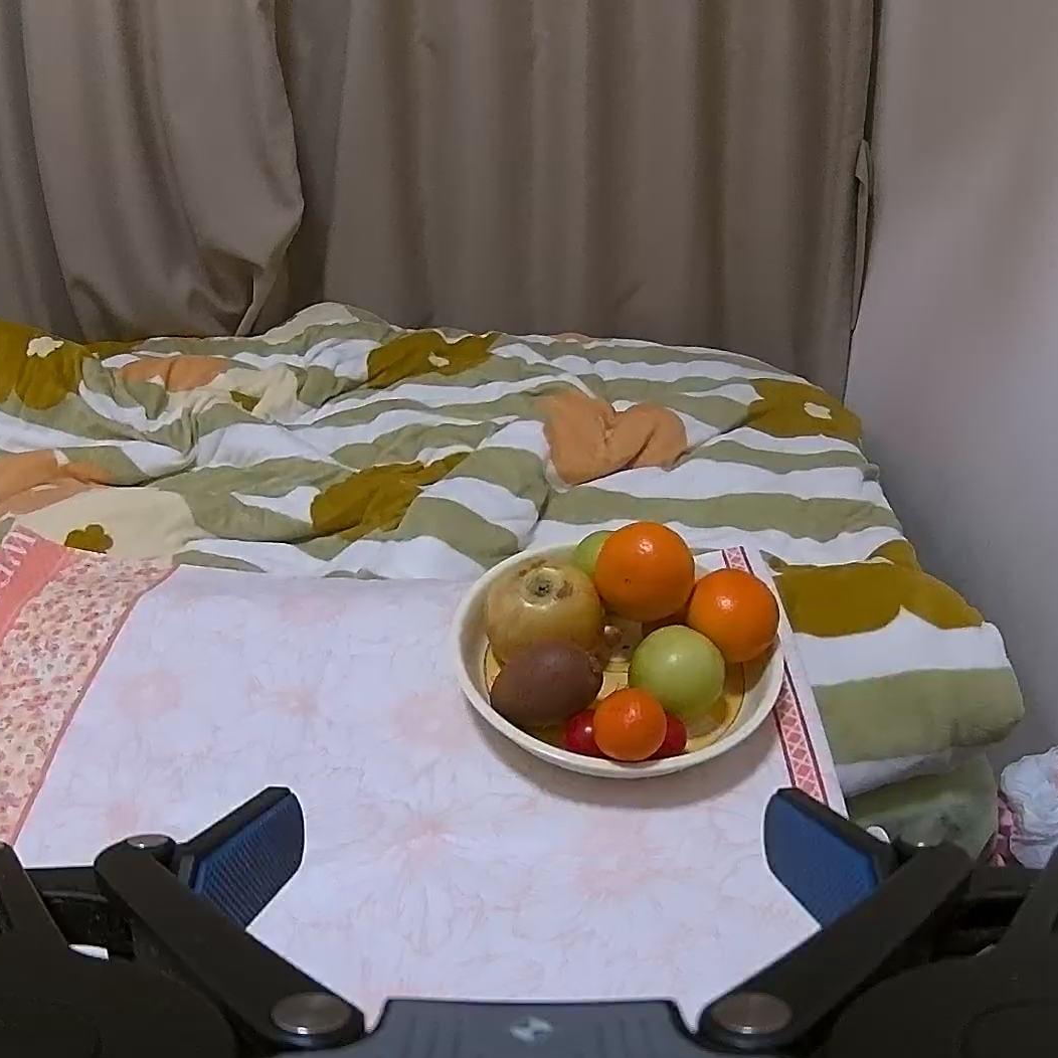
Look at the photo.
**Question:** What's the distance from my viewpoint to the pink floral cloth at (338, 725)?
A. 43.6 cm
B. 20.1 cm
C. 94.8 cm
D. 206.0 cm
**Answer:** A

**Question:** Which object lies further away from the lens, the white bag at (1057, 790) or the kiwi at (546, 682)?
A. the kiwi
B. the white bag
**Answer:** B

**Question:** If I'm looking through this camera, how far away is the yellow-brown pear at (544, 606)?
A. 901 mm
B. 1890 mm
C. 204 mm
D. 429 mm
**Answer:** D

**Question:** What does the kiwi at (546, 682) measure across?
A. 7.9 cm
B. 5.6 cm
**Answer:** B

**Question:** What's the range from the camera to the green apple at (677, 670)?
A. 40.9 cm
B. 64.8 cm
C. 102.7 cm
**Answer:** A

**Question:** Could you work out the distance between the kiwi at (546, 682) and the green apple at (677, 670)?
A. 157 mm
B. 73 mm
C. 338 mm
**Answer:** B

